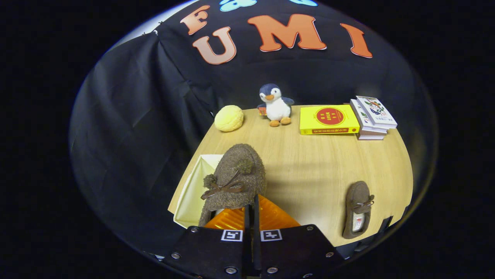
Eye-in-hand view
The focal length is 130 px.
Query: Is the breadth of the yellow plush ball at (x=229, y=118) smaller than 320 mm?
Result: yes
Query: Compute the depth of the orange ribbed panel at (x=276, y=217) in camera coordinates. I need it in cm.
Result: 9 cm
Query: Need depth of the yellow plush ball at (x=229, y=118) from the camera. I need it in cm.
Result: 64 cm
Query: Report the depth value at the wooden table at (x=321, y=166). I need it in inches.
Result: 16 in
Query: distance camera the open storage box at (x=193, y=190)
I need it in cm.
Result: 35 cm
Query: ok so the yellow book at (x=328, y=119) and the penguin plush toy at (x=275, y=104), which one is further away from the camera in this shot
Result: the penguin plush toy
